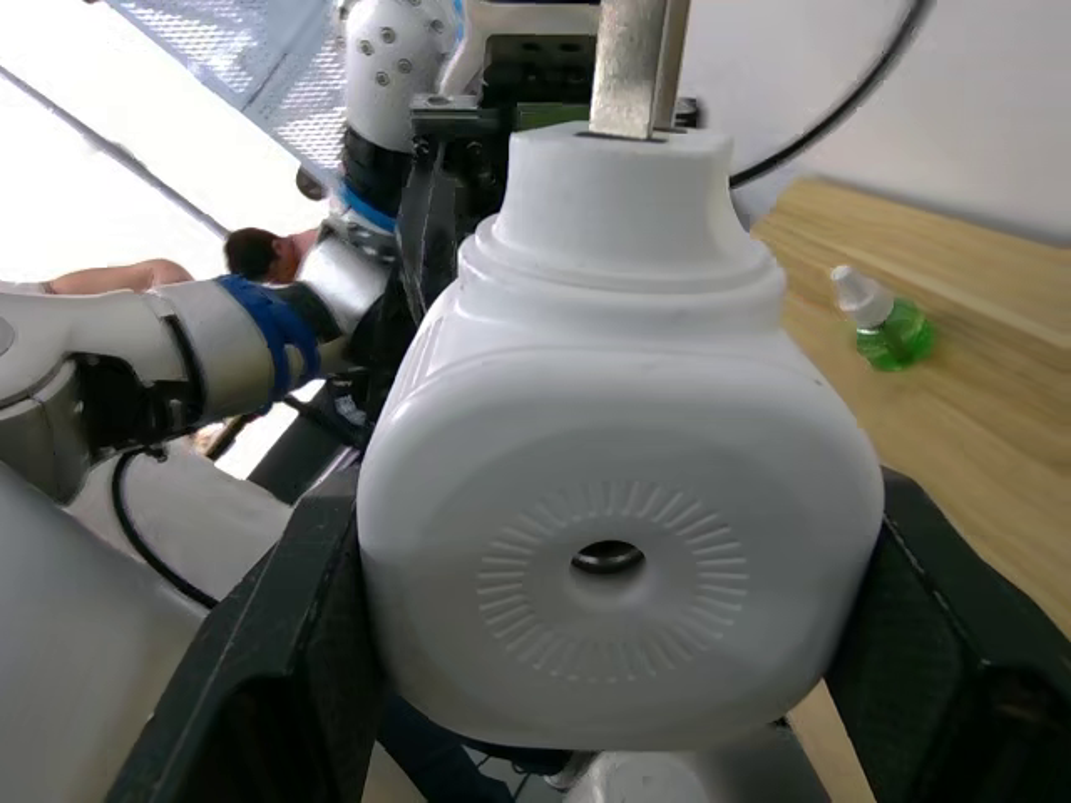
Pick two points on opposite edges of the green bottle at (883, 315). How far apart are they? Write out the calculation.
Real size ≈ 6.7 cm
Endpoints: (863, 275), (908, 365)
Size in pixels = √((908 - 863)² + (365 - 275)²) = 101 px
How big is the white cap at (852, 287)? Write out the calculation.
Real size ≈ 4.6 cm
Endpoints: (834, 269), (884, 319)
Size in pixels = √((884 - 834)² + (319 - 269)²) = 71 px
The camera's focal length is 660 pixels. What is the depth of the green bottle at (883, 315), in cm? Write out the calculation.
Distance from the camera = focal length · real size / size in pixels = 660 · 6.7 / 101 = 43.8 cm
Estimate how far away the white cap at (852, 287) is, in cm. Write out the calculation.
Distance from the camera = focal length · real size / size in pixels = 660 · 4.6 / 71 = 42.8 cm
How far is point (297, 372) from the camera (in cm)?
30.3
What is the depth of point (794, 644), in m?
0.076
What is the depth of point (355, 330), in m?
0.310
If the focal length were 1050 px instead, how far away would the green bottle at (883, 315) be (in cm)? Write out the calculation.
Distance from the camera = focal length · real size / size in pixels = 1050 · 6.7 / 101 = 69.7 cm
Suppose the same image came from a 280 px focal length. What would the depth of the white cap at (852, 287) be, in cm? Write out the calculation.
Distance from the camera = focal length · real size / size in pixels = 280 · 4.6 / 71 = 18.1 cm
